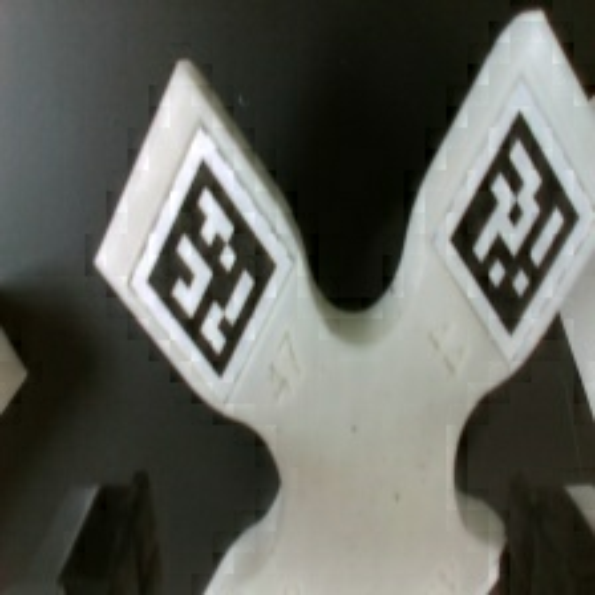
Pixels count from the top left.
Of pixel 351,572 and pixel 73,309, which lies nearer to the camera?
=> pixel 351,572
farther from camera: pixel 391,338 than pixel 70,373?
=> no
how far apart pixel 70,373 and pixel 142,285
Report lengths in metres.
=> 0.063 meters
Going by depth from the camera, is pixel 83,378 the nearer one relative to pixel 410,240?
=> no
Is pixel 142,285 out past 0.043 meters from the camera?
=> yes
Any idea how far pixel 351,572 is from pixel 391,338 in metres?
=> 0.034 meters
Measure pixel 410,240 to pixel 73,309, straight line. Report lengths in metres.
=> 0.104 meters
